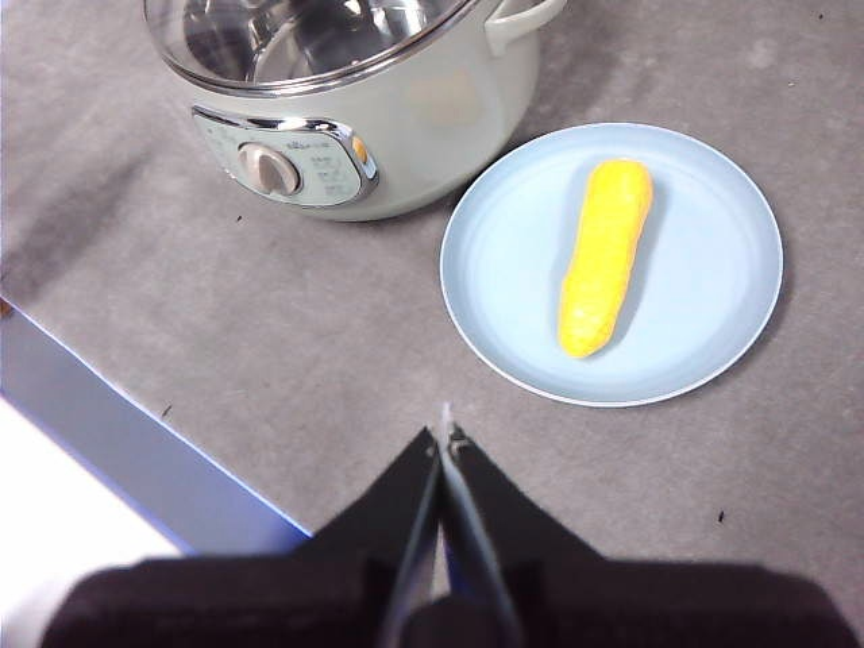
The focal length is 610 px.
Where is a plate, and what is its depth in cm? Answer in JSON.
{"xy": [704, 290], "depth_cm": 36.4}
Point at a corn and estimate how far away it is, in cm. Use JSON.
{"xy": [616, 205], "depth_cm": 36.4}
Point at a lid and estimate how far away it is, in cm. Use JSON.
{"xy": [240, 46], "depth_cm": 42.9}
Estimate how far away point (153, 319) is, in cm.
45.0
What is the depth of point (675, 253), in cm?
37.9
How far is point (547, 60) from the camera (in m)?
0.480
